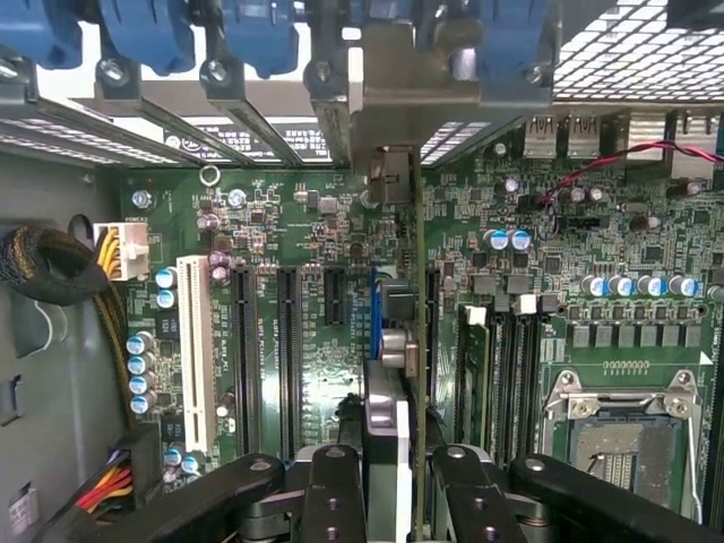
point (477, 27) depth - 74 millimeters.
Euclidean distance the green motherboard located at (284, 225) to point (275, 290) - 29 millimeters.
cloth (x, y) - Not found.
